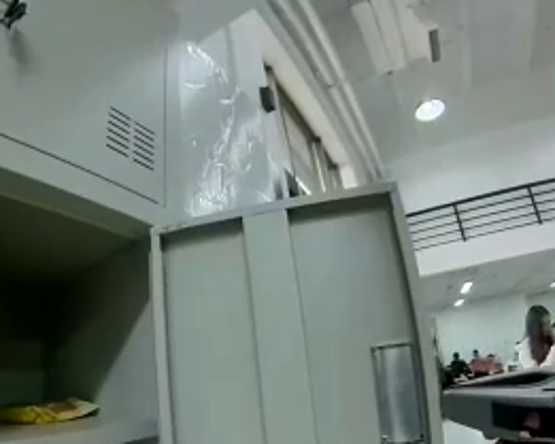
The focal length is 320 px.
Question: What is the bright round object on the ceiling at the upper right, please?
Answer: It is a ceiling light that is switched on.

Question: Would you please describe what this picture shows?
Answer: A grey metal cabinet stands with one door open in a bright indoor space, with an upper level behind a dark railing and people in the background on the right.

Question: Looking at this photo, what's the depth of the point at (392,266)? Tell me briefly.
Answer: Depth: 30.3 cm.

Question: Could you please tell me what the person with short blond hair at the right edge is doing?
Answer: Their hair is long and dark.

